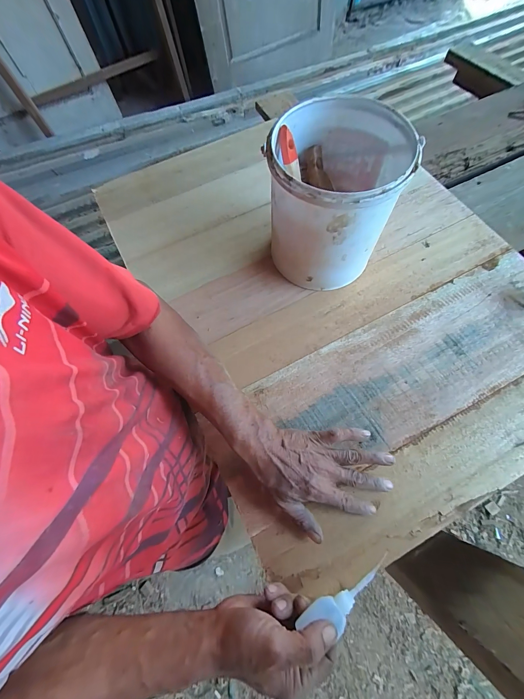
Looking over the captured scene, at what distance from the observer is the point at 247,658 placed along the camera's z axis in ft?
0.854

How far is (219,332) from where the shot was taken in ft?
1.533

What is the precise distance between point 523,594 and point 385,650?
93.8cm

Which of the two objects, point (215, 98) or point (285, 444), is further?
point (215, 98)

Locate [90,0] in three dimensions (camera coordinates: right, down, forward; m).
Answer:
(-0.985, -2.000, 1.630)

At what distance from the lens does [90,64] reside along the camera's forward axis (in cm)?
174.5

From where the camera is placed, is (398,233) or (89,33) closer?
(398,233)

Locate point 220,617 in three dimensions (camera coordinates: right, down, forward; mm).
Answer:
(-44, 281, 298)

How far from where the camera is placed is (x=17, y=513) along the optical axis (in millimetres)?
167

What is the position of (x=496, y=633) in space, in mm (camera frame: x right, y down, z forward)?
(256, 310, 310)

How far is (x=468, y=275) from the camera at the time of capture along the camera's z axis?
48.9 centimetres

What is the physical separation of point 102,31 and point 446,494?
278.8 centimetres

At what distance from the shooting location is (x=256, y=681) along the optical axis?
0.260m

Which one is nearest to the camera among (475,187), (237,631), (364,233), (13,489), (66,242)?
(13,489)

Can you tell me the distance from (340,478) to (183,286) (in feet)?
1.272

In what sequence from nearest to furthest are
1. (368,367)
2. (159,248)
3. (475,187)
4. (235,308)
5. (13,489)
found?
(13,489) < (368,367) < (235,308) < (159,248) < (475,187)

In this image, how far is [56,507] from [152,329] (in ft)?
0.618

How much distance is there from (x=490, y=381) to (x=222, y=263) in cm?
46.8

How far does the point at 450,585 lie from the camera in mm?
404

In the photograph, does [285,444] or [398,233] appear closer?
[285,444]

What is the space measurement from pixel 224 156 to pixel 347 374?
532 millimetres

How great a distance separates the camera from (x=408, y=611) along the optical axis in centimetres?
97.0

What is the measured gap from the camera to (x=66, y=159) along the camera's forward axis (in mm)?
1265
